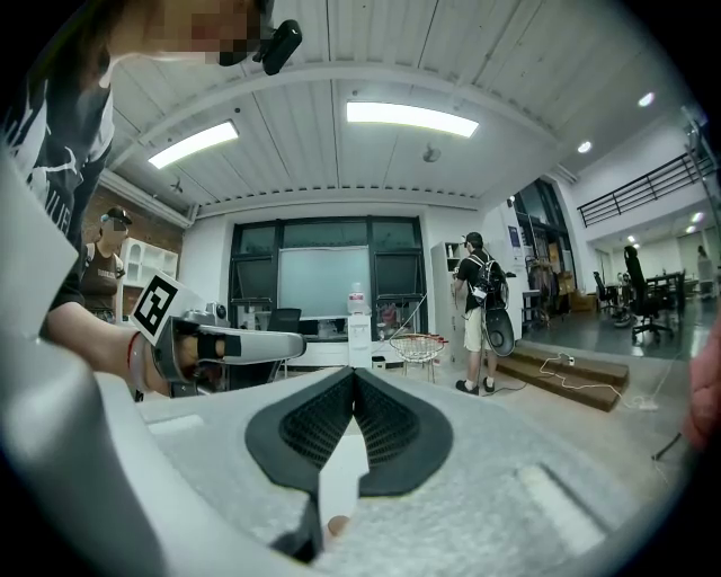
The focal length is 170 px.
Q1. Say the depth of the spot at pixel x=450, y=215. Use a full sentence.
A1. From the viewpoint of this photo, the spot at pixel x=450, y=215 is 2.86 m away.

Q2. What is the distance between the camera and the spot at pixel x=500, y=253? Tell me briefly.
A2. The spot at pixel x=500, y=253 sits 2.81 m from the camera.

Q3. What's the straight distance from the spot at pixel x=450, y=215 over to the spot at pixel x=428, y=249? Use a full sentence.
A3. The segment joining the spot at pixel x=450, y=215 and the spot at pixel x=428, y=249 has a length of 0.86 m.

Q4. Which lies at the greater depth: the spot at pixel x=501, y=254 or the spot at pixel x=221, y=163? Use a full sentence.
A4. Between the spot at pixel x=501, y=254 and the spot at pixel x=221, y=163, the greater distance from the camera belongs to the spot at pixel x=501, y=254.

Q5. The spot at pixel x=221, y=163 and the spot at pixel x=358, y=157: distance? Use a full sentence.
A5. The spot at pixel x=358, y=157 lies at a distance from the spot at pixel x=221, y=163 of about 1.95 m.

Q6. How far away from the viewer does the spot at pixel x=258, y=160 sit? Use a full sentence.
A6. The camera sees the spot at pixel x=258, y=160 at a depth of 1.86 m.

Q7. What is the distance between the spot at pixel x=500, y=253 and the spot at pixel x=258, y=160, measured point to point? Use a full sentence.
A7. The 3D distance between the spot at pixel x=500, y=253 and the spot at pixel x=258, y=160 comes to 4.47 m.

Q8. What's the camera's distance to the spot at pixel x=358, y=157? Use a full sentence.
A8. The spot at pixel x=358, y=157 has a depth from the camera of 2.01 m.

